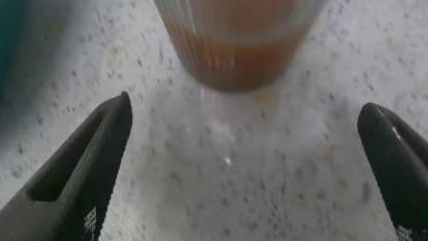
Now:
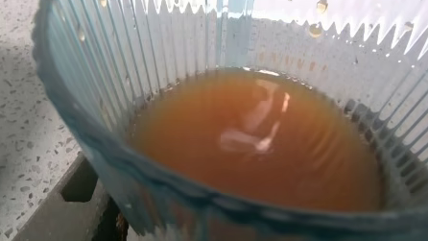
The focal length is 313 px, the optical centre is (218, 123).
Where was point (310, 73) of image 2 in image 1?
out of view
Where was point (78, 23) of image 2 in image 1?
out of view
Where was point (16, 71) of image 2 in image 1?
out of view
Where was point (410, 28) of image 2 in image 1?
out of view
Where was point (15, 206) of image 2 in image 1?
[89, 20]
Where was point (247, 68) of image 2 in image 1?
out of view
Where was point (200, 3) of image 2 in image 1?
out of view
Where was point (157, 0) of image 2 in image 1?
out of view
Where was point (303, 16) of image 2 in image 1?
out of view
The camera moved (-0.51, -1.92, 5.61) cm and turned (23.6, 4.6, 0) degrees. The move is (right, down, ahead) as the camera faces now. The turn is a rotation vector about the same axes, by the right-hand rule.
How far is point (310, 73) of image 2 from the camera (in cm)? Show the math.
Match in image 1: out of view, so can't triangulate
Estimated depth ≈ 13.9 cm
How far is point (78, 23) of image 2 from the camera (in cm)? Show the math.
Match in image 1: out of view, so can't triangulate
Estimated depth ≈ 7.8 cm
